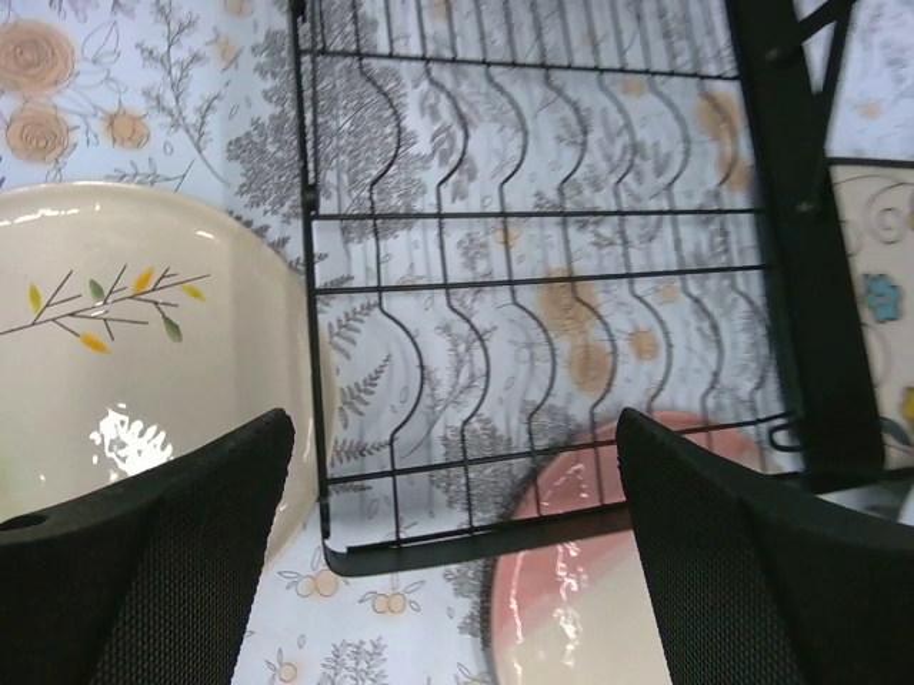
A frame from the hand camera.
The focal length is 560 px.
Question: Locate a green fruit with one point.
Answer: This photo doesn't show any green fruit.

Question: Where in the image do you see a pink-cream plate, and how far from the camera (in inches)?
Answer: (607, 612), 11.8 inches

